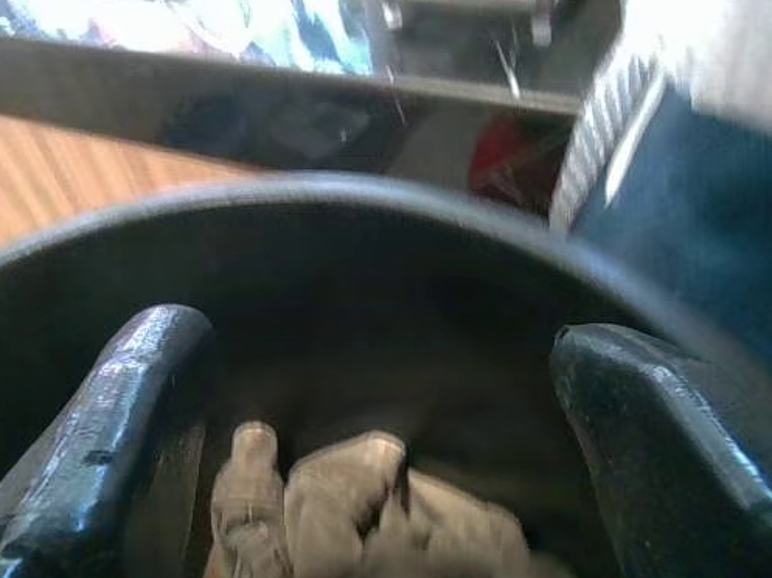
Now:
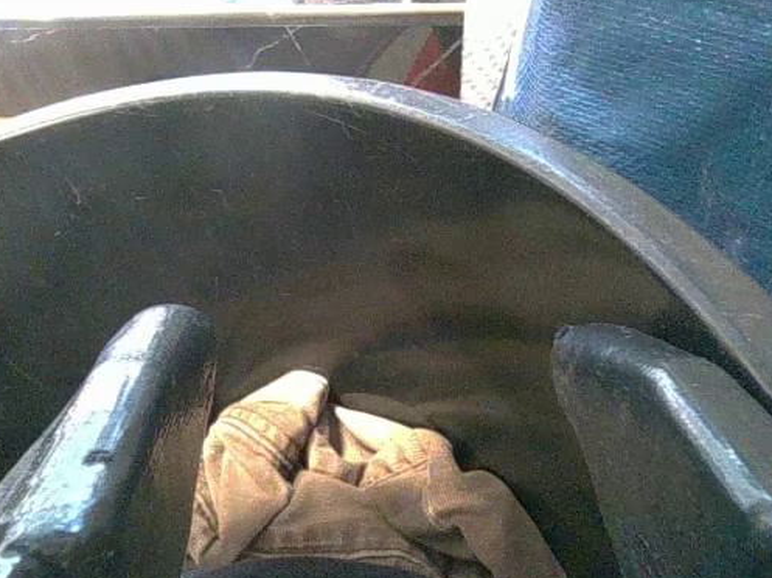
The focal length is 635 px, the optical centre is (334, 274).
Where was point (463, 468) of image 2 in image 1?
[532, 551]
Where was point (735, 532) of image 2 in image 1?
on the gripper
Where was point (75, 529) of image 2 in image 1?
on the gripper
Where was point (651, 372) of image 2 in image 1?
on the gripper
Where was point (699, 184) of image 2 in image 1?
out of view
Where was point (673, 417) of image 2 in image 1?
on the gripper
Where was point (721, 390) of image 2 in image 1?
on the gripper
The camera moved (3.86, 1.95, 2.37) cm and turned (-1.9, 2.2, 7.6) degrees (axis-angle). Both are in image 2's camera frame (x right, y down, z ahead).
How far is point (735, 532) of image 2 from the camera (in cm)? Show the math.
Same point in image 1: it moves with the camera, so can't triangulate
Estimated depth ≈ 6.0 cm
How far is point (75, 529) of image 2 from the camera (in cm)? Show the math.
Same point in image 1: it moves with the camera, so can't triangulate
Estimated depth ≈ 5.7 cm
